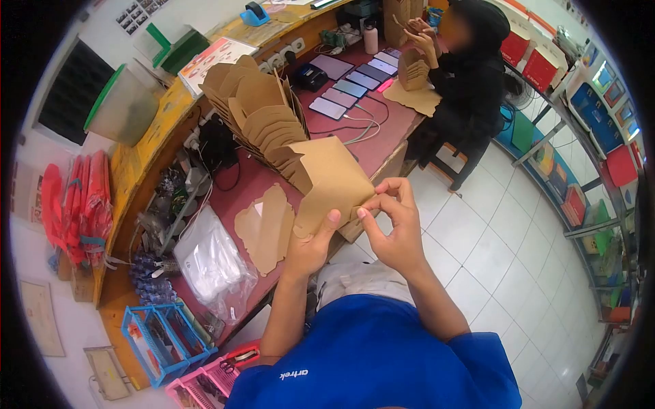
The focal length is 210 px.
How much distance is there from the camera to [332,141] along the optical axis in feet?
1.037

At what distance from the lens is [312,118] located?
820mm

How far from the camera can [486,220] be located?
1.263 meters

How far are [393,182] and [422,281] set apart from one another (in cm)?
15.1

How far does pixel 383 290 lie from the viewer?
46.7 centimetres

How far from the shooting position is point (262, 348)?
0.346 meters

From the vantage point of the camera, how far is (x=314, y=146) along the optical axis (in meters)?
0.280

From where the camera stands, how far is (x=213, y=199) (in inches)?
31.85

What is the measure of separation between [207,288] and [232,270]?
168 millimetres

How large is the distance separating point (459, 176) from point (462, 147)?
0.350 metres

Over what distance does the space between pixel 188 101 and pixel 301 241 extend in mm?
514

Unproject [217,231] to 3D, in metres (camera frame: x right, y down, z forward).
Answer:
(-0.449, 0.065, 0.733)

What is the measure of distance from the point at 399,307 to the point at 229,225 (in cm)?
68.6

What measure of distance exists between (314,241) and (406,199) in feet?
0.457

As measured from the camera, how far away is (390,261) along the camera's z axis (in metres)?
0.272

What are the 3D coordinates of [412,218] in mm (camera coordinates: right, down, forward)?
(106, 4, 262)

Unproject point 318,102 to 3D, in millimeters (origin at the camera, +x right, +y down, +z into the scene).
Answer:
(-56, -493, 823)

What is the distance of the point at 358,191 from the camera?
0.292m
